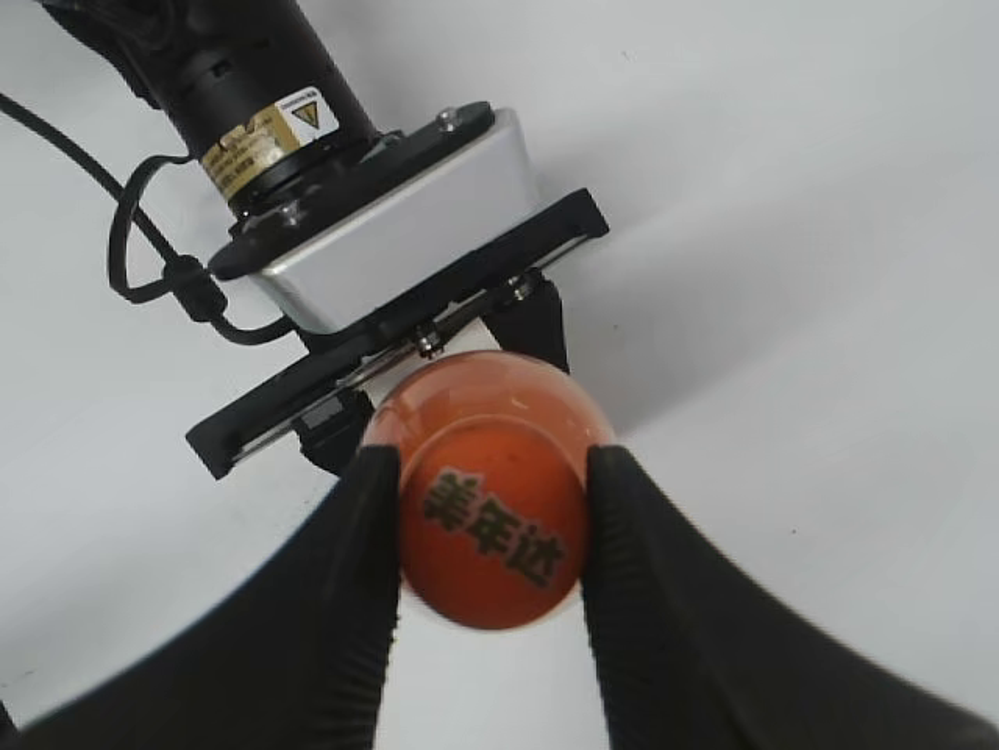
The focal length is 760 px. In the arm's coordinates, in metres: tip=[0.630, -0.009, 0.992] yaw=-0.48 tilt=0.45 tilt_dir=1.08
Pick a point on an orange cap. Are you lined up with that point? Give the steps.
Orange cap: pixel (492, 527)
Where the gripper would land: (495, 509)
Gap right in the image ≈ -0.001 m
Gap up in the image ≈ 0.000 m
Image right, in the arm's axes = (cos(yaw), sin(yaw)) = (cos(-0.48), sin(-0.48)) = (0.887, -0.462)
Image up, in the arm's axes = (-sin(yaw), cos(yaw)) = (0.462, 0.887)
Move = gap right × image right + gap up × image up = -0.001 × (0.887, -0.462) + 0.000 × (0.462, 0.887) = (-0.001, 0.000) m
Goal = tip + move = (0.630, -0.009) + (-0.001, 0.000) = (0.629, -0.009) m
Distance to move = √((-0.001)² + 0.000²) = 0.001 m
Lined up (within 0.02 m)? 0.001 < 0.02, so yes
